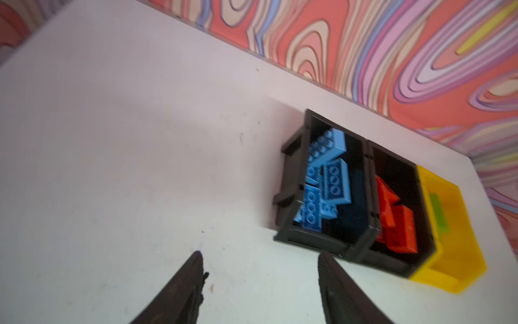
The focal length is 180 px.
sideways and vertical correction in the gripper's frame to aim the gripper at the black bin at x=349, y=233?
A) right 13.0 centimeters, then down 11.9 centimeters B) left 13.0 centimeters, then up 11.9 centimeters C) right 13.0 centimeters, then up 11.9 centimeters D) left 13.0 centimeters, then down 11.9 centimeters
A) right 13.0 centimeters, then down 11.9 centimeters
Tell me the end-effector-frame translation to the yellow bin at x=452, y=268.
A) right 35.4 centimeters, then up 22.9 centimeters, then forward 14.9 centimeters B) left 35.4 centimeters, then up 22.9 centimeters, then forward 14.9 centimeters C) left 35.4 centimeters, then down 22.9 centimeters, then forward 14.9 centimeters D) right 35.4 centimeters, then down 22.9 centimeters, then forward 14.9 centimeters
D) right 35.4 centimeters, then down 22.9 centimeters, then forward 14.9 centimeters
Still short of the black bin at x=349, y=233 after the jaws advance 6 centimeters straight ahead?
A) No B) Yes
B) Yes
